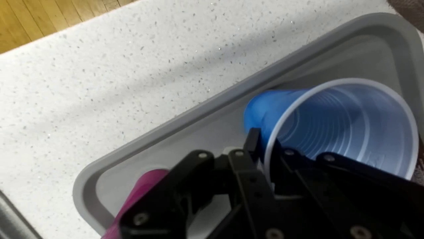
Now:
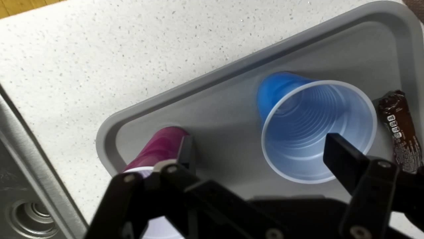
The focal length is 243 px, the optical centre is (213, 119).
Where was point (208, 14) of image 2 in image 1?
[181, 45]
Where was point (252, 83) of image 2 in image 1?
[239, 114]
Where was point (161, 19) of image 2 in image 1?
[129, 57]
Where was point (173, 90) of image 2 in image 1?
[153, 131]
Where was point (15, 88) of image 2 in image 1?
out of view
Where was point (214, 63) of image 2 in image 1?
[195, 97]
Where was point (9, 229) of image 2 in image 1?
out of view
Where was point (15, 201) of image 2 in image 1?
out of view
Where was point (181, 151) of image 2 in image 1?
on the gripper
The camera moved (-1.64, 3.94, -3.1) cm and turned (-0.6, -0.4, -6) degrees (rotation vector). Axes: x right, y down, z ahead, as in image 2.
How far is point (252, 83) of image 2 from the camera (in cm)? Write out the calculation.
Match in image 1: (239, 114)
Lens distortion: small
With the camera's turn undone = (239, 114) rotated by (0.6, 0.4, 6) degrees = (241, 114)
Shift in y = 114 − 83 = 31 px
Pixels from centre = 114 − 119 = -5 px
Depth = (focal length × move down − pixels from centre × move ahead) / shift = (243 × 3.94 − (-5) × (-3.1)) / 31 = (957.42 − 15.5) / 31 = 941.92 / 31 = 30.4 cm
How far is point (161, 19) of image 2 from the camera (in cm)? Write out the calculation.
Match in image 1: (129, 57)
Lens distortion: small
With the camera's turn undone = (129, 57) rotated by (0.6, 0.4, 6) degrees = (138, 46)
Shift in y = 46 − 19 = 27 px
Pixels from centre = 46 − 119 = -73 px
Depth = (focal length × move down − pixels from centre × move ahead) / shift = (243 × 3.94 − (-73) × (-3.1)) / 27 = (957.42 − 226.3) / 27 = 731.12 / 27 = 27.1 cm
